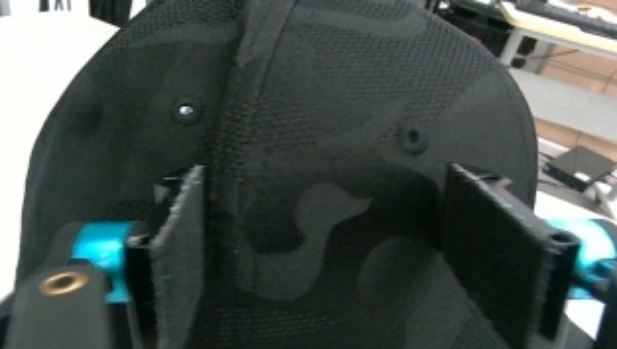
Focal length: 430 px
> the depth at point <588, 164>? Tell me briefly.
Around 194.6 centimeters.
> At which pixel can you see the crown fabric, and how far away, in centimetres?
<310, 109>, 11.2 centimeters
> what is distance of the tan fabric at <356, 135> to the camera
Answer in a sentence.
I don't see the tan fabric anywhere in the frame.
